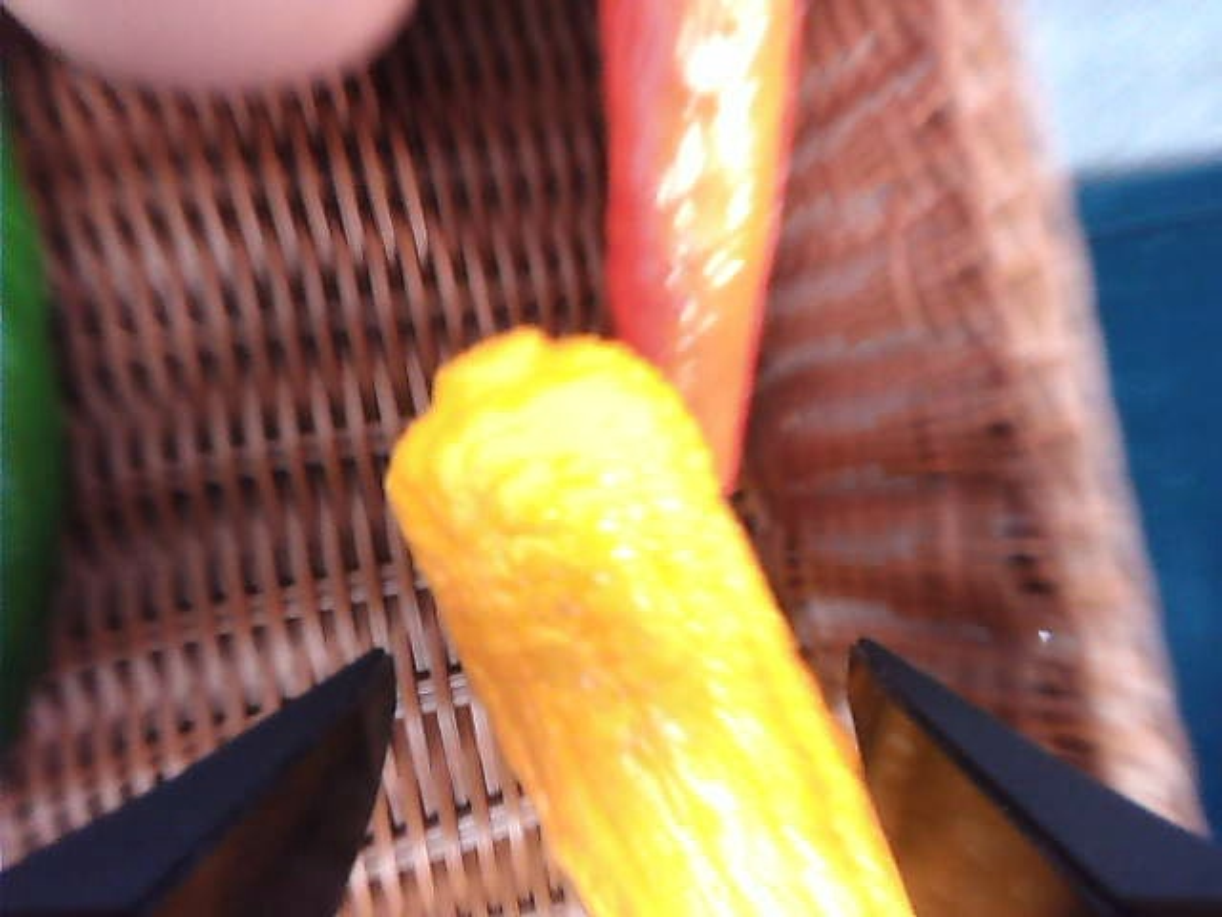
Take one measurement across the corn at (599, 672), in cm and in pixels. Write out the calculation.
Physical span ≈ 4.3 cm
Opposite edges: (491, 723), (771, 594)
Span in the image = √((771 - 491)² + (723 - 594)²) = 308 px
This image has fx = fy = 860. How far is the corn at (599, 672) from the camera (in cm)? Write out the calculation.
Distance = focal length · physical span / span in the image = 860 · 4.3 / 308 = 12.0 cm
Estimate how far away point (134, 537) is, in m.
0.148
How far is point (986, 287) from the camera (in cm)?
12.3
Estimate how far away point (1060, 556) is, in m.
0.122
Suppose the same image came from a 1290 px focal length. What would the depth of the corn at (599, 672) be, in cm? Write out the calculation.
Distance = focal length · physical span / span in the image = 1290 · 4.3 / 308 = 18.0 cm
